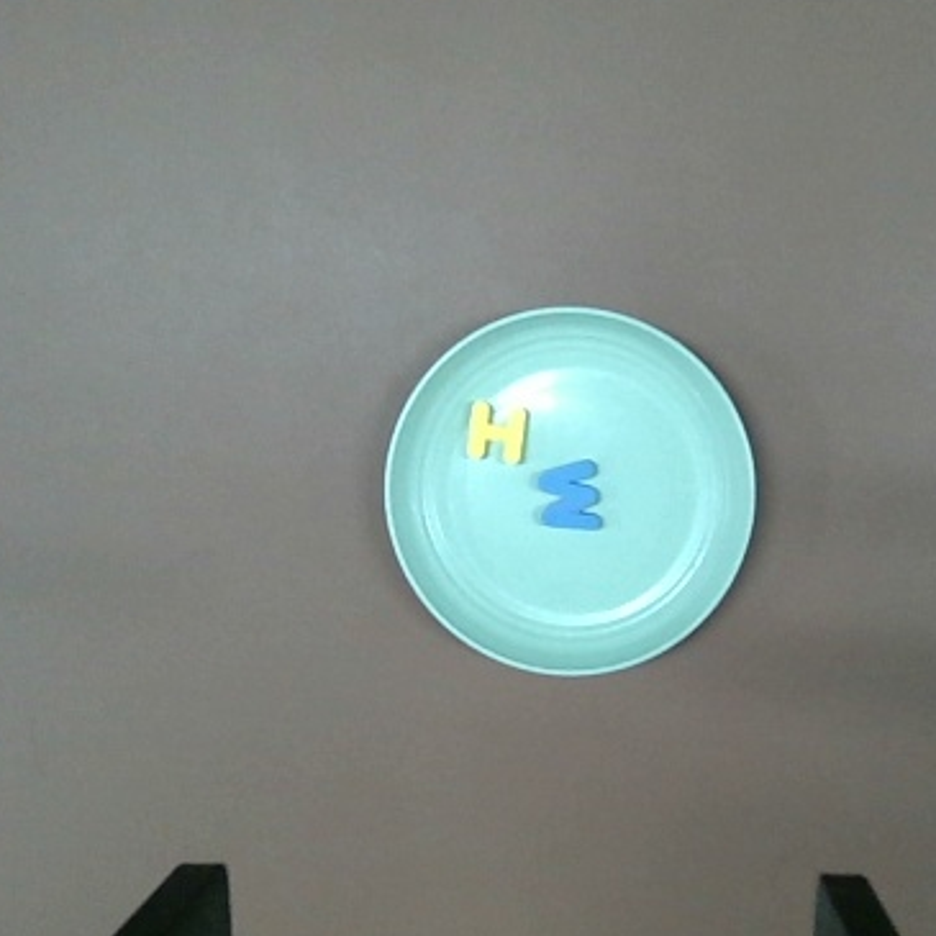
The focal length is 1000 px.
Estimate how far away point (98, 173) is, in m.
0.55
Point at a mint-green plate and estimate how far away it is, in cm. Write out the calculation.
Position in the image: (644, 598)
Endpoints: (383, 492), (755, 492)
Size in the image = 755 - 383 = 372 px
Actual size ~ 20.1 cm
Distance = focal length * actual size / size in the image = 1000 * 20.1 / 372 = 54.0 cm
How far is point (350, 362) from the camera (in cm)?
55.6
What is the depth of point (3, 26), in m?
0.54
